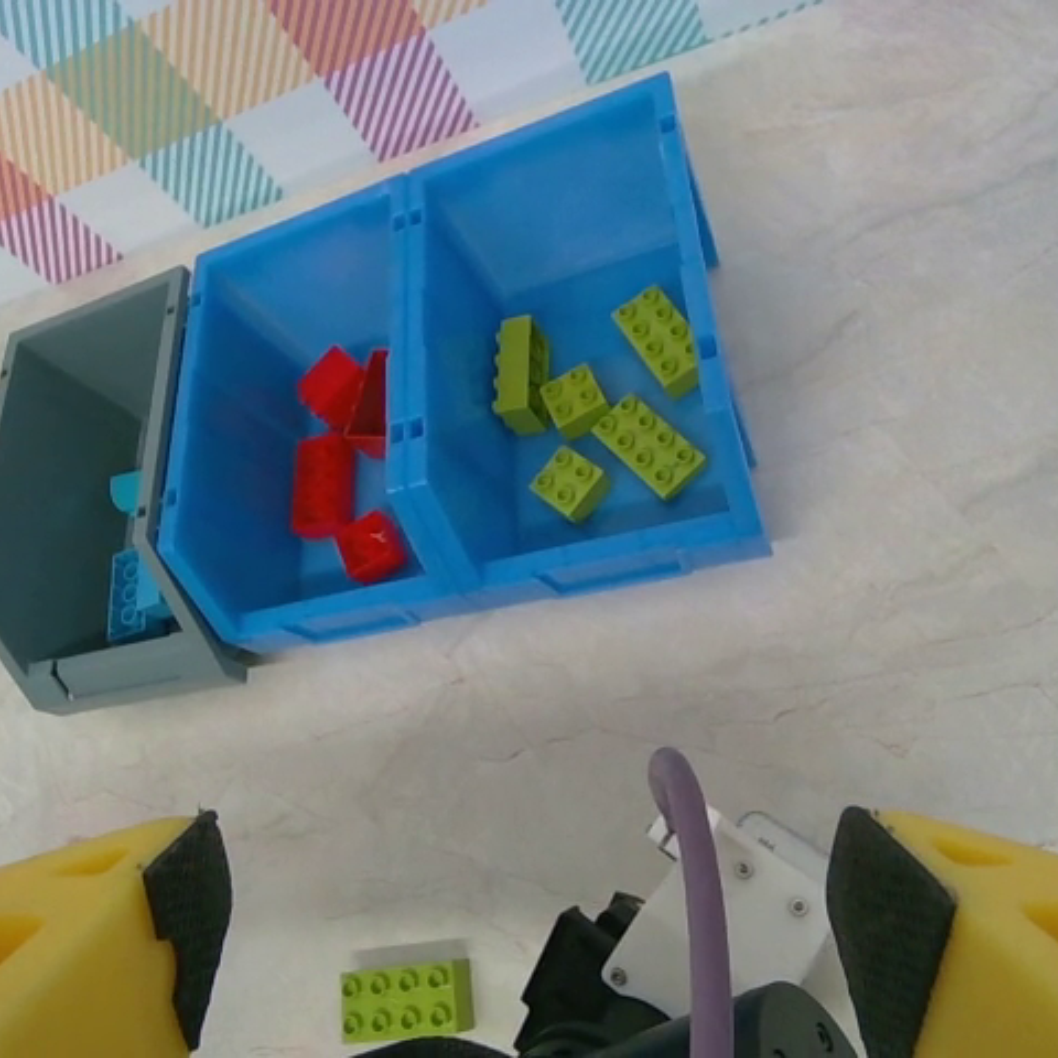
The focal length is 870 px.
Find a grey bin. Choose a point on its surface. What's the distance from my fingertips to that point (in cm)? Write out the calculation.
Where the fingertips would meet: at (526, 858), depth: about 9.3 cm
Grey bin: at (89, 375), depth: about 61.6 cm
Ahead = object depth - fingertip depth = 61.6 - 9.3 = 52.3 cm
Right of the fingertips: about -30.4 cm
Down from the fingertips: about -14.7 cm
Total distance = sqrt(ahead^2 + right^2 + down^2) = sqrt(52.3^2 + (-30.4)^2 + (-14.7)^2) = 62.3 cm
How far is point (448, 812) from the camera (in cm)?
46.0
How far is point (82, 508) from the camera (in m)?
0.598
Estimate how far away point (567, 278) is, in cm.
54.8
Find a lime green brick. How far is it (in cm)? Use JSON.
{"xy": [417, 1001], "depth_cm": 41.1}
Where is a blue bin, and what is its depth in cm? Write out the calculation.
Pixel: (549, 221)
Edges: (510, 134), (593, 590)
Span in the image = sqrt((593 - 510)^2 + (590 - 134)^2) = 463 px
Real span: about 24.7 cm
Depth = focal length * real span / span in the image = 870 * 24.7 / 463 = 46.4 cm
